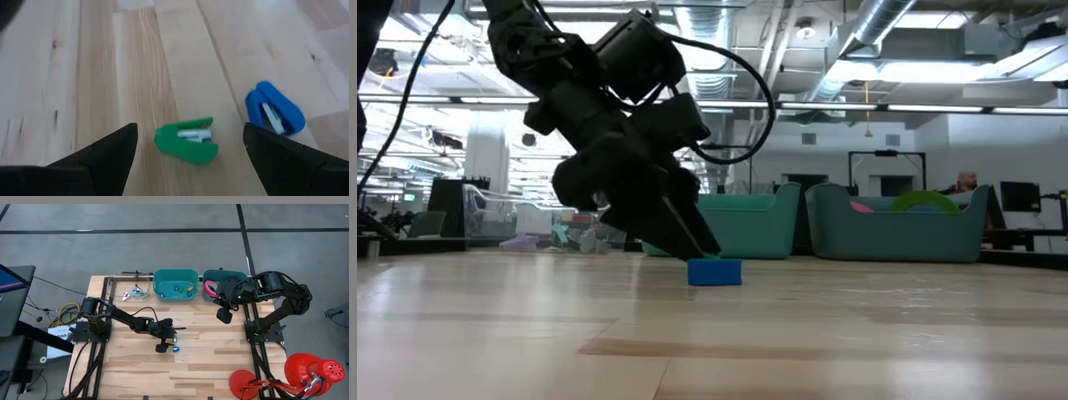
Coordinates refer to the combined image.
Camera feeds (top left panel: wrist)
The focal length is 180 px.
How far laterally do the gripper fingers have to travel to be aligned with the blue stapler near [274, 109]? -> Right by 54 millimetres.
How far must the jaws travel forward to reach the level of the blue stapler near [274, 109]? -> 9 millimetres.
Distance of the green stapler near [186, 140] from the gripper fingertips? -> 7 millimetres.
